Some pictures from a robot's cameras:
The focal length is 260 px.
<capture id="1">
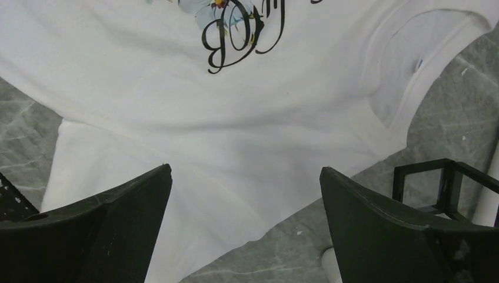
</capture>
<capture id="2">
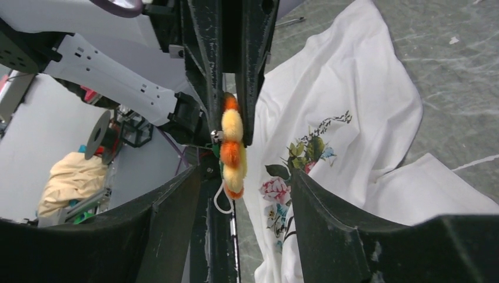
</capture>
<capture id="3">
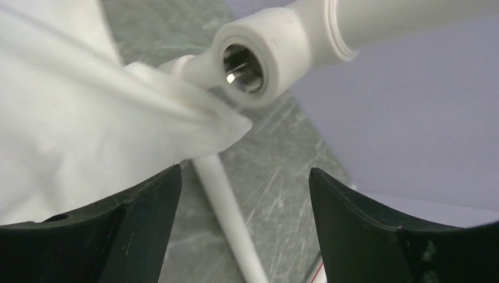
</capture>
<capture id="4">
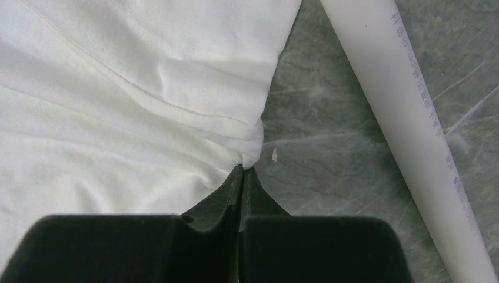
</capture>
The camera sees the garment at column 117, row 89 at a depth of 13.4 centimetres.
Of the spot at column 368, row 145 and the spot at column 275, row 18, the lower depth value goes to the spot at column 275, row 18.
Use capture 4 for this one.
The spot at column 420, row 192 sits 14.2 centimetres from the camera.
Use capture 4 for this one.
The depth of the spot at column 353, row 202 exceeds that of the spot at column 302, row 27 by 4.1 centimetres.
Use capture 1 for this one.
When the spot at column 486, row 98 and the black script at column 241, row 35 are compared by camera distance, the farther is the spot at column 486, row 98.
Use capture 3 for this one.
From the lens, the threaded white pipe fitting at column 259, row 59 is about 10.4 centimetres away.
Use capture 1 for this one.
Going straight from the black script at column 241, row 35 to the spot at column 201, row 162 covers 12.1 centimetres.
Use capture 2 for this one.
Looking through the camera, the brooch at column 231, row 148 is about 13.5 centimetres away.
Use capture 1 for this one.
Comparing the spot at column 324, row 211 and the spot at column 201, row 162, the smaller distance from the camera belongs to the spot at column 201, row 162.
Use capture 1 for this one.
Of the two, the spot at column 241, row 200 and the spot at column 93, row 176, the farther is the spot at column 241, row 200.
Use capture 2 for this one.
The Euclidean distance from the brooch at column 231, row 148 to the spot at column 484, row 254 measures 11.3 centimetres.
